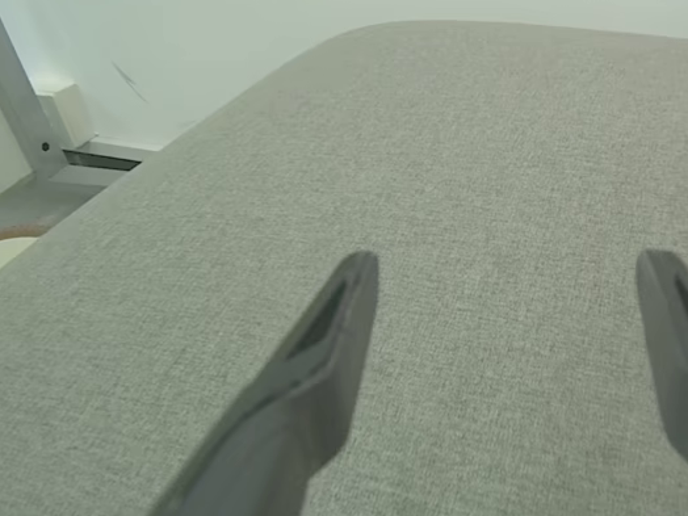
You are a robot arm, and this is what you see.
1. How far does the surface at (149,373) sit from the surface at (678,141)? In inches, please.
10.2in
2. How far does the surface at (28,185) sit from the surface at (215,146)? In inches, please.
25.9in
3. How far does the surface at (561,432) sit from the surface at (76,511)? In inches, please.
6.1in
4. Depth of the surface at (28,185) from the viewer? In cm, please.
95.7cm
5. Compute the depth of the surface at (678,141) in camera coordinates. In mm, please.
289mm
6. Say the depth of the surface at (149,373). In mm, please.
255mm
